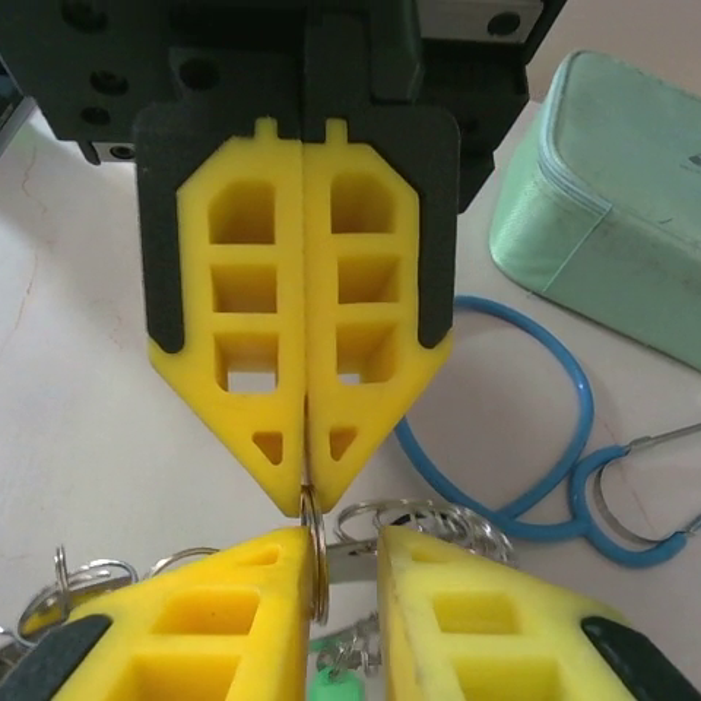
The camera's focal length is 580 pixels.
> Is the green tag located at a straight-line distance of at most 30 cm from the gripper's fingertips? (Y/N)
Y
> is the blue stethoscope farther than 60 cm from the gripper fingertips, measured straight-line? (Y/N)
N
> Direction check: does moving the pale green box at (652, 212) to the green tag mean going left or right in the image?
left
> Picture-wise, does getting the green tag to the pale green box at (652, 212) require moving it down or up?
up
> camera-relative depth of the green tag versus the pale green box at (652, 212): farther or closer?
closer
